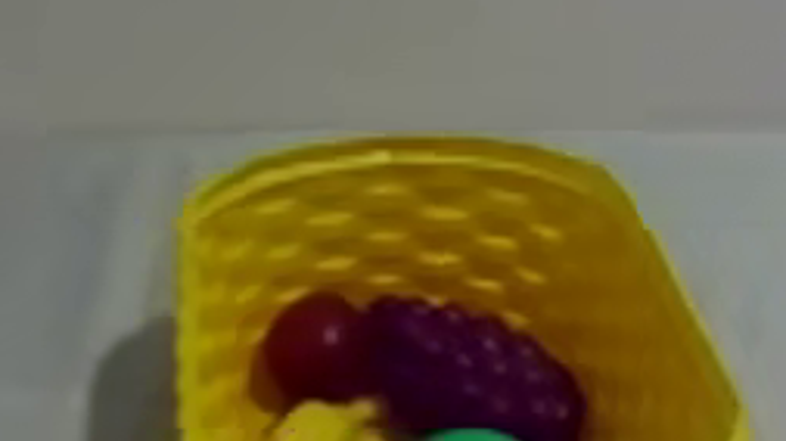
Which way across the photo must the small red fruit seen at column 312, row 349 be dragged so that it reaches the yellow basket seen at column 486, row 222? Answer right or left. right
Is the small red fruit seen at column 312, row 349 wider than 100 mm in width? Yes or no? no
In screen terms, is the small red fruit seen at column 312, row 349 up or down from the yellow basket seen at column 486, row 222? down
